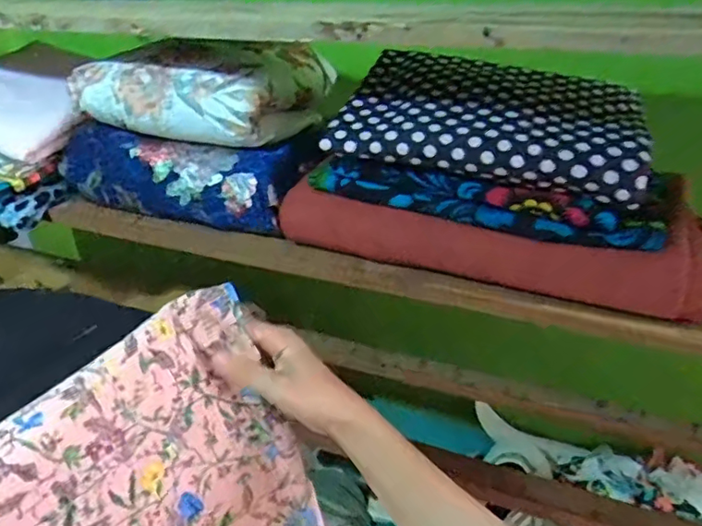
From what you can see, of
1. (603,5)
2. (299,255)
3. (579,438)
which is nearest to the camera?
(603,5)

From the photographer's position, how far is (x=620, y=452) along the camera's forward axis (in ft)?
2.970

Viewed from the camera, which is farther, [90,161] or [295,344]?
[90,161]

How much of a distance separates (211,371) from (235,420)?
0.143 ft

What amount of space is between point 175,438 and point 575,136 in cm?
39.7

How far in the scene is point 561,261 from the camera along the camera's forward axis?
50.9 centimetres

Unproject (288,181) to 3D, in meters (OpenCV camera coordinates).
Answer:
(-0.069, -0.090, 0.641)

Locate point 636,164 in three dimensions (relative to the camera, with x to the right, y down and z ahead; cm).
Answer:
(22.4, -7.7, 45.7)

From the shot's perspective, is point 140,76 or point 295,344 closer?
point 295,344

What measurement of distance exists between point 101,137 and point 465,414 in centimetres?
70.5

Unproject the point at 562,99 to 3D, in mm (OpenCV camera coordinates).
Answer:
(202, -156, 554)

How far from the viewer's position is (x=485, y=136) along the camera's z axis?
0.493m

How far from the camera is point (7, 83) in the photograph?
2.409 feet

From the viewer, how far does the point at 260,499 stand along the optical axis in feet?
1.532

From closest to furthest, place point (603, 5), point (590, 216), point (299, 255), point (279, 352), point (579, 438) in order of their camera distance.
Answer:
1. point (603, 5)
2. point (279, 352)
3. point (590, 216)
4. point (299, 255)
5. point (579, 438)

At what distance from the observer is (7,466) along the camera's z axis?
317 mm

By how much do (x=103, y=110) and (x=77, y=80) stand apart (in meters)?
0.042

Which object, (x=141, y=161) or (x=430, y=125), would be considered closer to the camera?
(x=430, y=125)

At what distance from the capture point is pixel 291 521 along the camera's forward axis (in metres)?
0.477

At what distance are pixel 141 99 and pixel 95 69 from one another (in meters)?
0.073

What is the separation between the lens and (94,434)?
35.7 centimetres

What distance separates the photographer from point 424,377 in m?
0.797

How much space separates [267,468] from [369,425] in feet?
0.324
